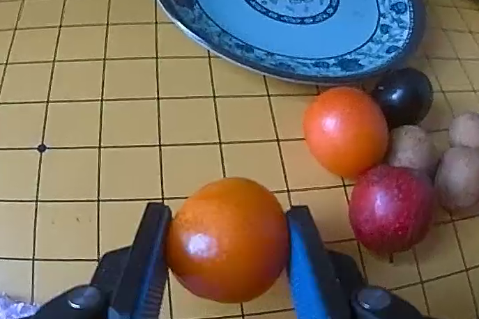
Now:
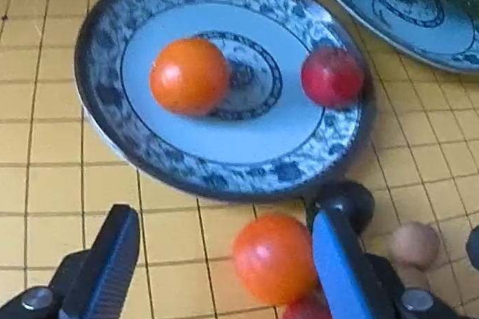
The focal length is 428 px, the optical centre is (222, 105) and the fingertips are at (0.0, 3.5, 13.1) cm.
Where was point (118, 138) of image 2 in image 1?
[193, 30]
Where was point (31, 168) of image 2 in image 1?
[107, 62]
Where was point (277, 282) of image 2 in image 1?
[347, 145]
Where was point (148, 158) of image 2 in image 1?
[222, 47]
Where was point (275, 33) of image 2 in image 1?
out of view
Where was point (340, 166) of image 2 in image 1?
[398, 62]
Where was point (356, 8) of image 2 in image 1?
out of view
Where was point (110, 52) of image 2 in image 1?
out of view
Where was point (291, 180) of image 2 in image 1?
[353, 70]
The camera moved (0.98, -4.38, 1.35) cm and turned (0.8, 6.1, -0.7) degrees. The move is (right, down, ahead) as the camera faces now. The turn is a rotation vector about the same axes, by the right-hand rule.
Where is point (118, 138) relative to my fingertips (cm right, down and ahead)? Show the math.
Same point in image 1: (193, 30)
Lens distortion: small
With the camera's turn undone = (193, 30) rotated by (-0.8, -6.1, 0.7) degrees = (148, 35)
Shift in y = 35 - 138 = -103 px
Pixels from centre = 35 - 105 = -70 px
Depth = (focal length × move down - pixels from centre × move ahead) / shift = (428 × (-4.38) - (-70) × 1.35) / (-103) = (-1874.64 - (-94.5)) / (-103) = -1780.14 / (-103) = 17.3 cm
Right of the camera = (x - centre x) × depth / focal length = (118 - 222) × 17.3 / 428 = -4.2 cm
Down from the camera = (y - centre y) × depth / focal length = (138 - 105) × 17.3 / 428 = 1.3 cm
Offset = (right, down, depth) - fingertips = (-4.2, 1.3, 17.3) - (0.0, 3.5, 13.1) = (-4.2, -2.2, 4.2) cm
Would closing now pinch that exact spot? no
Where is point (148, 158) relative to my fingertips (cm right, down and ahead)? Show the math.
Same point in image 1: (222, 47)
Lens distortion: small
With the camera's turn undone = (222, 47) rotated by (-0.8, -6.1, 0.7) degrees = (177, 52)
Shift in y = 52 - 158 = -106 px
Pixels from centre = 52 - 105 = -53 px
Depth = (focal length × move down - pixels from centre × move ahead) / shift = (428 × (-4.38) - (-53) × 1.35) / (-106) = (-1874.64 - (-71.55)) / (-106) = -1803.09 / (-106) = 17.0 cm
Right of the camera = (x - centre x) × depth / focal length = (148 - 222) × 17.0 / 428 = -2.9 cm
Down from the camera = (y - centre y) × depth / focal length = (158 - 105) × 17.0 / 428 = 2.1 cm
Offset = (right, down, depth) - fingertips = (-2.9, 2.1, 17.0) - (0.0, 3.5, 13.1) = (-2.9, -1.4, 3.9) cm
Would closing now pinch that exact spot? no
